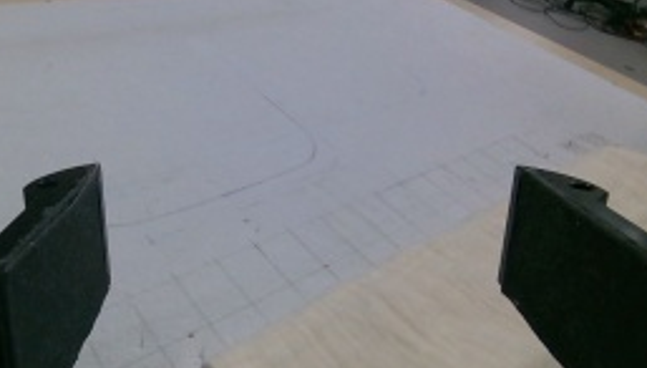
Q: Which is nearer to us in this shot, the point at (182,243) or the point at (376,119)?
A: the point at (182,243)
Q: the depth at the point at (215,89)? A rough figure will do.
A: about 32 centimetres
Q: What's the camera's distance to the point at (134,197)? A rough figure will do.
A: about 23 centimetres
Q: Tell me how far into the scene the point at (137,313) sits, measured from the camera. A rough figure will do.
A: about 19 centimetres
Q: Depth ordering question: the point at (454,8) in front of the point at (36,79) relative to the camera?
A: no
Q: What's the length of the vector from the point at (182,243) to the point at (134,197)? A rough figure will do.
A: about 3 centimetres
